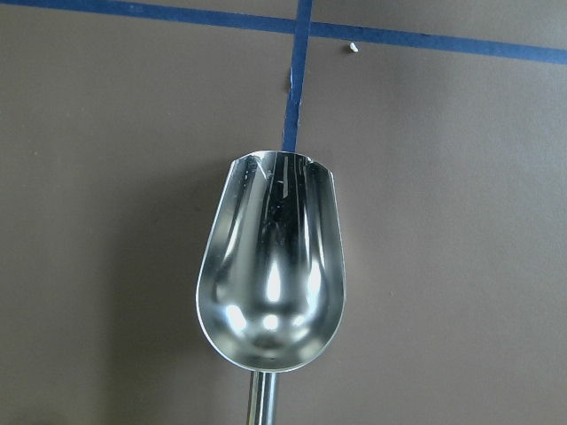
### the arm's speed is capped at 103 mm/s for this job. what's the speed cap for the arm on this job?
the arm is capped at 103 mm/s.

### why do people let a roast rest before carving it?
resting helps the meat hold onto its juices when it's cut.

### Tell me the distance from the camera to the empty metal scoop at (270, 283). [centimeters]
~27.4 centimeters

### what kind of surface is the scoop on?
a flat brownish-grey tiled surface

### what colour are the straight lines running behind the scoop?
the lines are blue.

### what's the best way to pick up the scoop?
grip it by the handle

